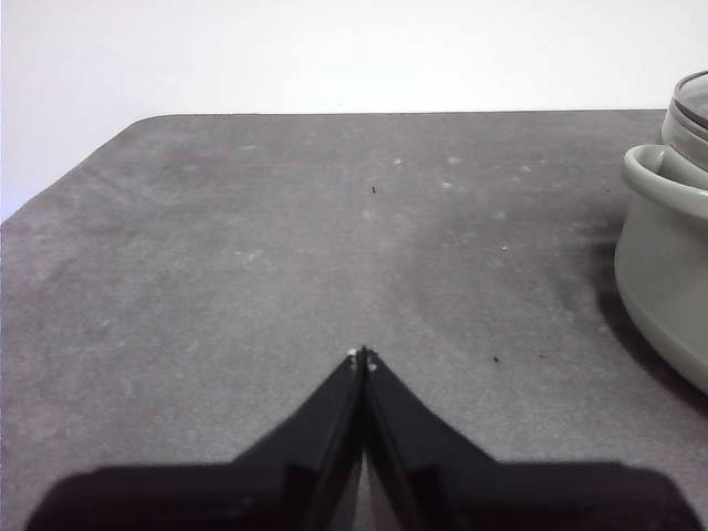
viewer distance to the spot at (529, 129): 66.6 centimeters
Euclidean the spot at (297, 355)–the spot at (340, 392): 21.5 centimeters
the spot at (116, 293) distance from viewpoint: 37.4 centimeters
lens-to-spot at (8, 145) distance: 75.5 centimeters
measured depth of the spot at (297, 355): 31.4 centimeters
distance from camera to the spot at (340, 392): 10.4 centimeters
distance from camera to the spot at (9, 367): 31.1 centimeters
